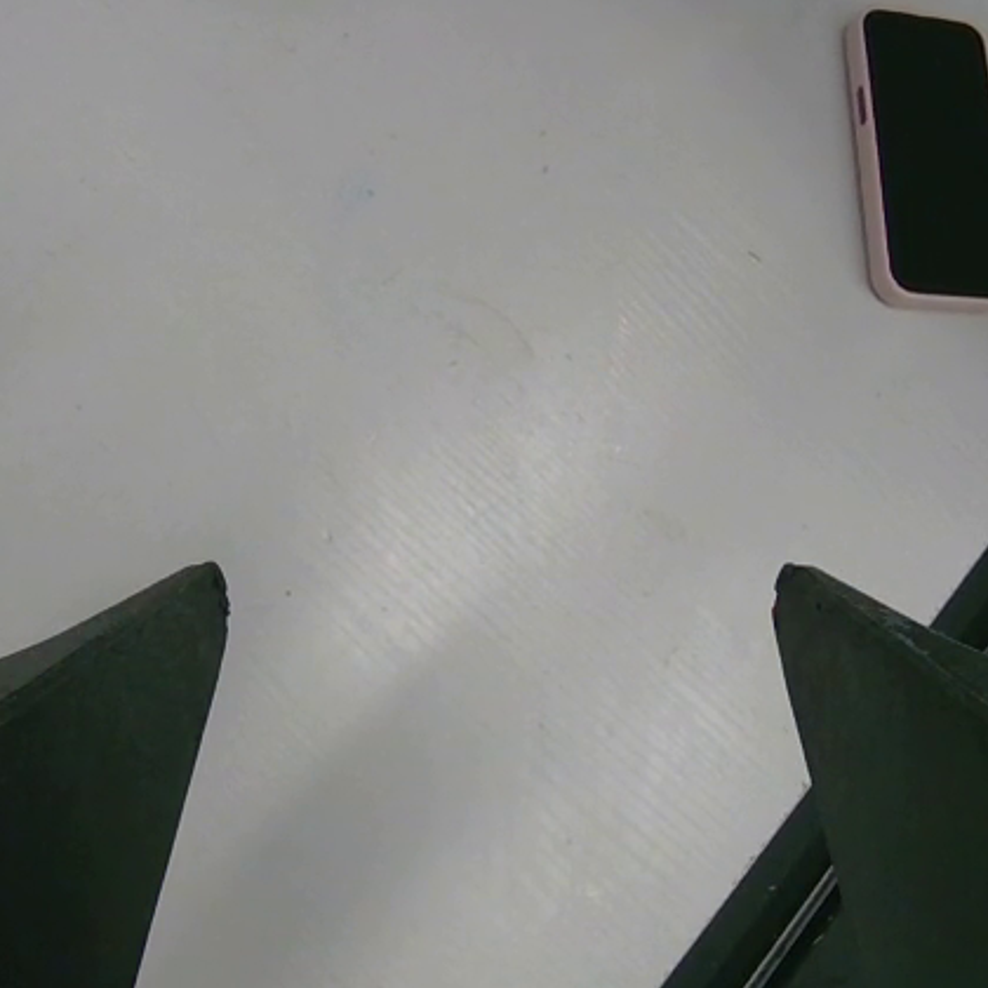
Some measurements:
1. left or right for the pink-cased phone
Return JSON.
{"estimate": "right"}
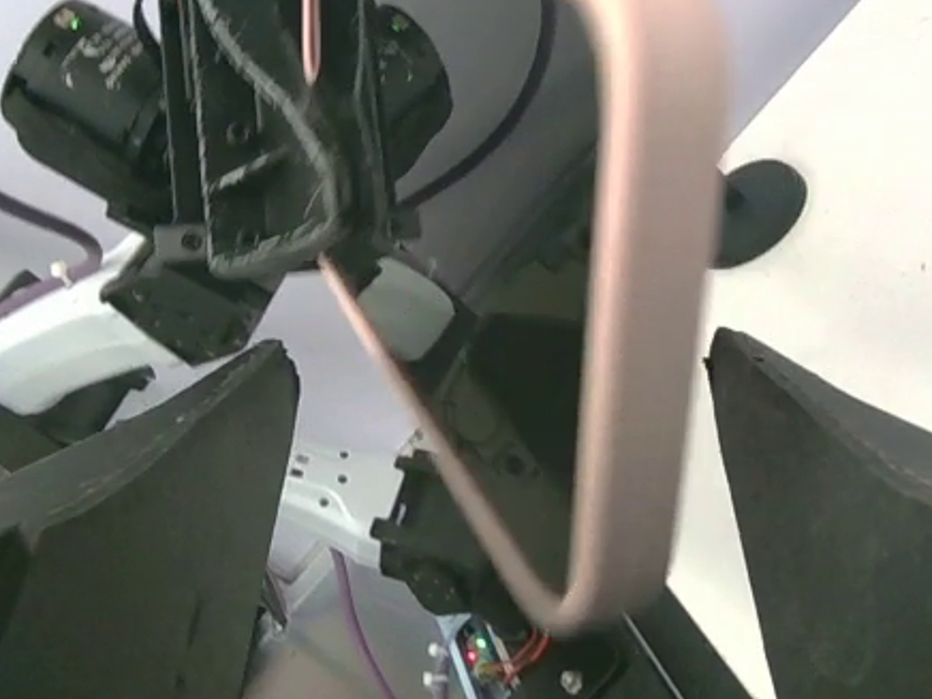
2. left or right for the pink-cased phone
Return JSON.
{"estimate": "right"}
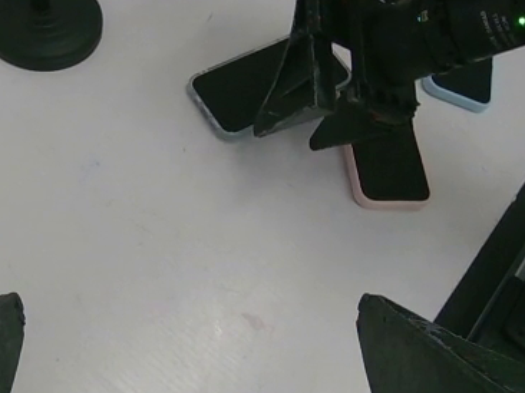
3. left or right for the phone @ (x=385, y=168)
Return JSON.
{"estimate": "right"}
